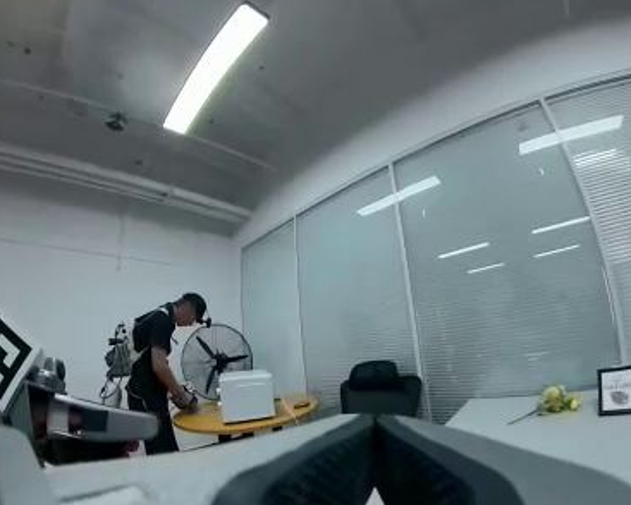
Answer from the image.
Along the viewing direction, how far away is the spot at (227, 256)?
3.47 metres
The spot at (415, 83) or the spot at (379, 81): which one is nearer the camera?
the spot at (415, 83)
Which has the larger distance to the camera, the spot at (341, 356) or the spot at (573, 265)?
the spot at (341, 356)
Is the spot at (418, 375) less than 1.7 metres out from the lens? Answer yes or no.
yes
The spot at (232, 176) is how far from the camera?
3.81 metres
